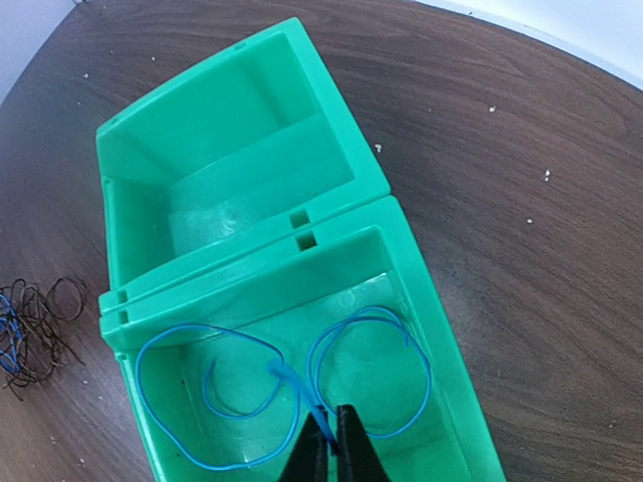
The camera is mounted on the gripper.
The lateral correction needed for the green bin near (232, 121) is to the left.
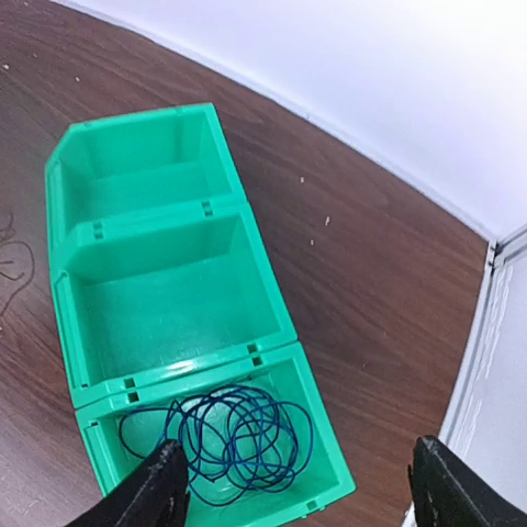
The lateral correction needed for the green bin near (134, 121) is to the left.
